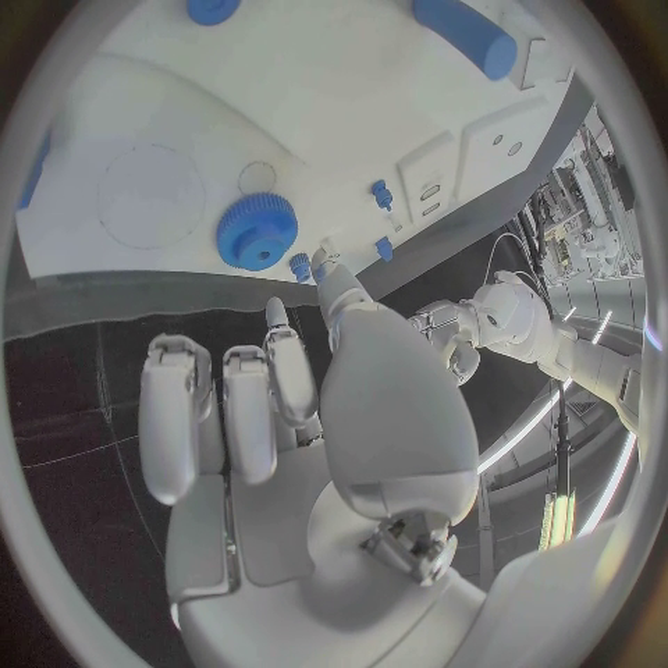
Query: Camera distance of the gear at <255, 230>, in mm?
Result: 111 millimeters
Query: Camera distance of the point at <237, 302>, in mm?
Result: 229 millimeters
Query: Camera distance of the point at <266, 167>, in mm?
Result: 90 millimeters
